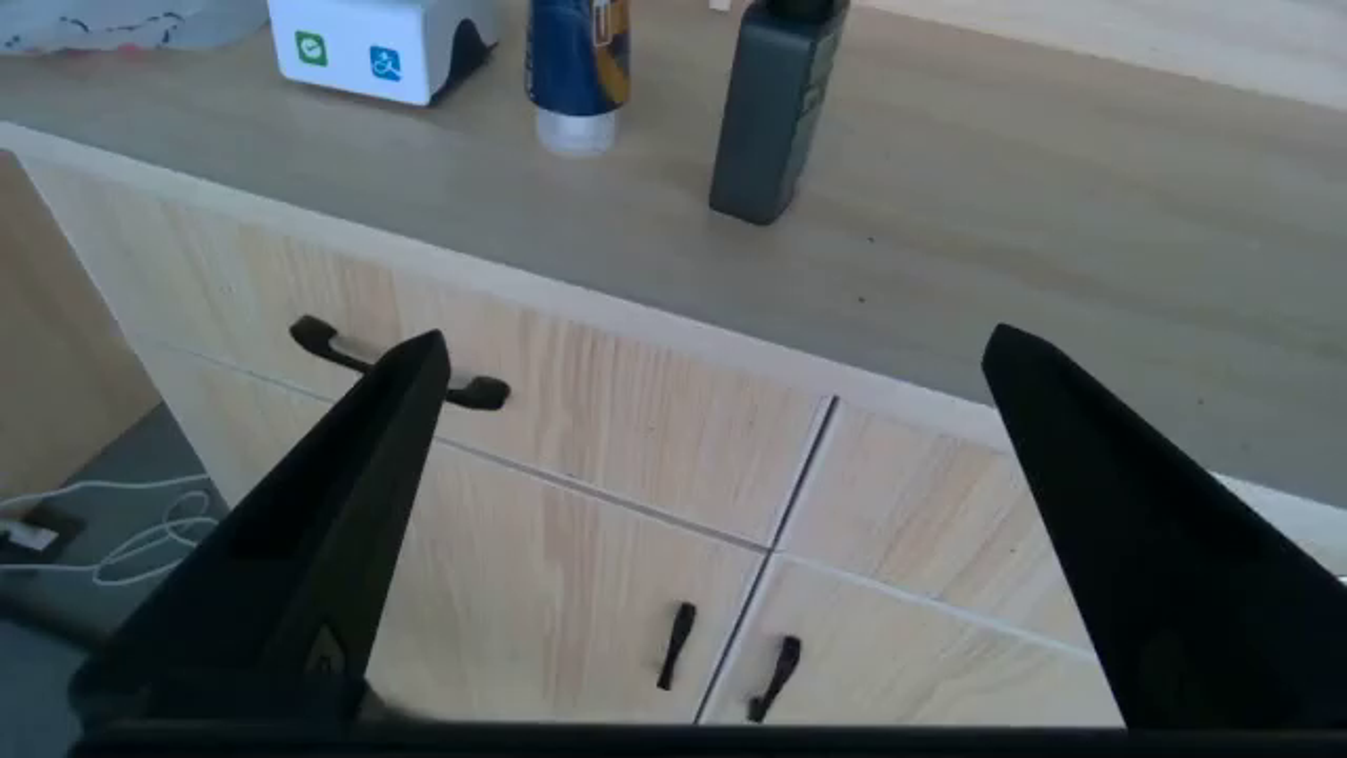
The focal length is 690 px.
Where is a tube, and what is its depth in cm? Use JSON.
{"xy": [573, 60], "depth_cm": 33.6}
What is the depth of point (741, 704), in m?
0.595
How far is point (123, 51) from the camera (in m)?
0.422
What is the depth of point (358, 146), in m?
0.373
